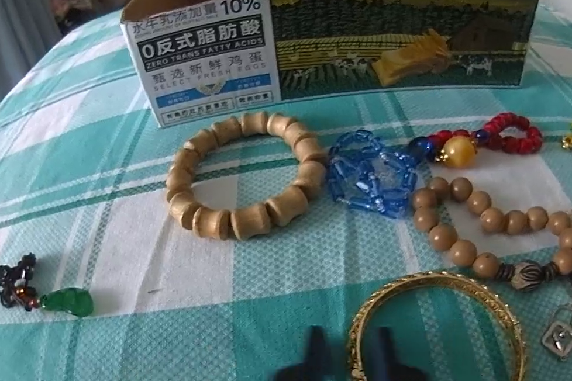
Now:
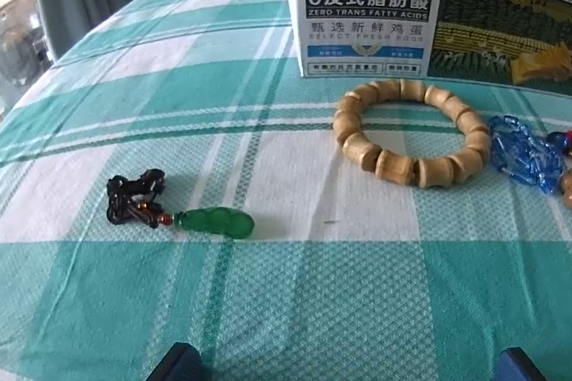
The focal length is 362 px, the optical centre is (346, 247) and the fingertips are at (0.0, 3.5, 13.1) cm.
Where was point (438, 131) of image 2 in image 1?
[278, 166]
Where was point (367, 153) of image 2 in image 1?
[184, 213]
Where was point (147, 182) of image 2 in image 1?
[21, 269]
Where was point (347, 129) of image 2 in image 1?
[172, 189]
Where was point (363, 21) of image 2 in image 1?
[199, 61]
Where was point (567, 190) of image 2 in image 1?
[417, 211]
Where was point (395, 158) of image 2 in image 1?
[207, 215]
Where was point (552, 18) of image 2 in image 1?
[411, 6]
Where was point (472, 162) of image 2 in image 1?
[292, 203]
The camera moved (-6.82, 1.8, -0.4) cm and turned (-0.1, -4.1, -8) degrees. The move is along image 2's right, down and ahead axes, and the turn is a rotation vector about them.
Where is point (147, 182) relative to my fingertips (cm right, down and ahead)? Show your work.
In image 1: (21, 269)
Lens distortion: too large to triangulate
Depth: about 14.9 cm
Right of the camera: about -9.3 cm
Down from the camera: about -3.1 cm
From the fingertips = (right, down, depth) - fingertips = (-9.3, -3.1, 14.9) - (0.0, 3.5, 13.1) = (-9.3, -6.6, 1.8) cm
Is that point where the fingertips would close? no
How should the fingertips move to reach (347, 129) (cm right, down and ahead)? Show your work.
In image 1: (172, 189)
Lens distortion: too large to triangulate
Depth: about 16.8 cm
Right of the camera: about 0.0 cm
Down from the camera: about -5.7 cm
From the fingertips = (right, down, depth) - fingertips = (0.0, -5.7, 16.8) - (0.0, 3.5, 13.1) = (0.0, -9.2, 3.7) cm
Is that point where the fingertips would close? no
